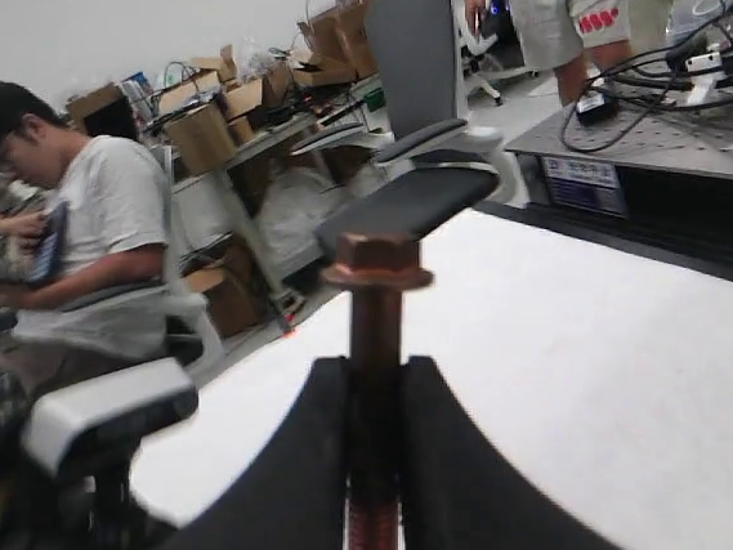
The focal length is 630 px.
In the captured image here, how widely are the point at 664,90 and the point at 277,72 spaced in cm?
119.7

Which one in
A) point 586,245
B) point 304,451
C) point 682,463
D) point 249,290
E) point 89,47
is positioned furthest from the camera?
point 89,47

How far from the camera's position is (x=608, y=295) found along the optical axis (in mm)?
569

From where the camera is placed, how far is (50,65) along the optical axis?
2.377 meters

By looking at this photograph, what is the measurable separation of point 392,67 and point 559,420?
44.87 inches

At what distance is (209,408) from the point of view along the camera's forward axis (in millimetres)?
681

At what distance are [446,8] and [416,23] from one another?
0.108m

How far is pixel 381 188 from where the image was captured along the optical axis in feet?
5.356

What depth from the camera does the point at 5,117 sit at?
136.0 centimetres

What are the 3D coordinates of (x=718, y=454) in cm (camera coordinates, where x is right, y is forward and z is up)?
(21.9, 39.8, -11.1)

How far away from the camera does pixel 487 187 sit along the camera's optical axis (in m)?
1.400

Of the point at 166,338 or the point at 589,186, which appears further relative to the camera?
the point at 166,338

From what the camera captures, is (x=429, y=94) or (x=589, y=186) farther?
(x=429, y=94)

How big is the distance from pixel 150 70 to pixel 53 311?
1407mm

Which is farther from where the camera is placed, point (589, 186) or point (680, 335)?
point (589, 186)

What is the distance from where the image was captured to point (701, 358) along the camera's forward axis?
466 mm

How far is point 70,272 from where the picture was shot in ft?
4.535

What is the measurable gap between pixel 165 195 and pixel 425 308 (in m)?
0.929

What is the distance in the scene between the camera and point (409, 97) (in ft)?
4.609

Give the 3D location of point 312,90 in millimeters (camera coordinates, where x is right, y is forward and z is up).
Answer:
(-147, 1691, 500)

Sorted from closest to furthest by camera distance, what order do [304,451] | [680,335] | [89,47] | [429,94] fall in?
[304,451], [680,335], [429,94], [89,47]

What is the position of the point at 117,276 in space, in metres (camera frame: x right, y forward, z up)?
(-0.523, 1.355, -0.001)
